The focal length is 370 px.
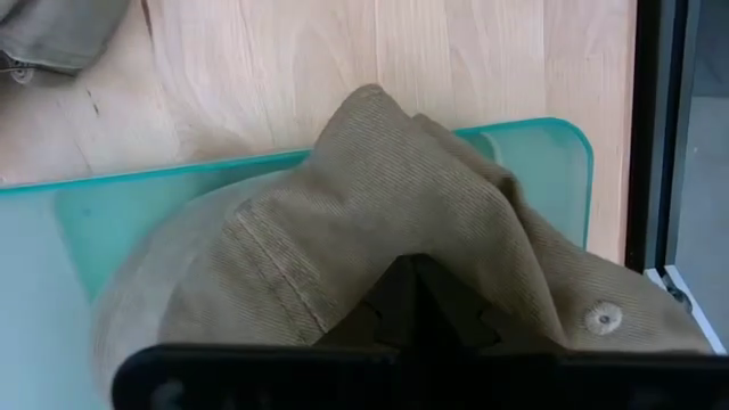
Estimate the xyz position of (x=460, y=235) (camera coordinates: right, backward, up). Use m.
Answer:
(0.025, -0.099, -0.007)

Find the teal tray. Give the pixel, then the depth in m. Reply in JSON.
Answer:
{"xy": [547, 160], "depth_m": 0.202}

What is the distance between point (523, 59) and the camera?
0.186m

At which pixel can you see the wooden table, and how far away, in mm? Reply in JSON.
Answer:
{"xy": [341, 68], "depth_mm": 180}

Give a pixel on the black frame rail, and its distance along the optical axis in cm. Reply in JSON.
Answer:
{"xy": [655, 125], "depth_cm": 19.9}

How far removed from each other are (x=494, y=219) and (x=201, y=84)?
153 mm

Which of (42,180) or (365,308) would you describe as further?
(42,180)

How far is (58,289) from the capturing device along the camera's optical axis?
0.201 m

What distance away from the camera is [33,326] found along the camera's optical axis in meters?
0.207

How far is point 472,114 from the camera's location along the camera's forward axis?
7.54 inches

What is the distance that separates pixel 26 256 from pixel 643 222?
0.344 meters

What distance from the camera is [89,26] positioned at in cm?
15.7

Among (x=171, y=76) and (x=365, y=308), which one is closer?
(x=365, y=308)

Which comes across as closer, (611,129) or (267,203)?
(267,203)

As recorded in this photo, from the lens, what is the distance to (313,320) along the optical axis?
10.4 cm

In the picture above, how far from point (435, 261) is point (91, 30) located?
0.578 feet

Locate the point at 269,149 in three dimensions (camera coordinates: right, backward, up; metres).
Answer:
(-0.050, -0.189, 0.030)

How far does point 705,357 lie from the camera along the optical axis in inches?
1.36

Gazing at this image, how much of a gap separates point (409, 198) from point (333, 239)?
0.025 meters

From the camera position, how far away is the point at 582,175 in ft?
0.679
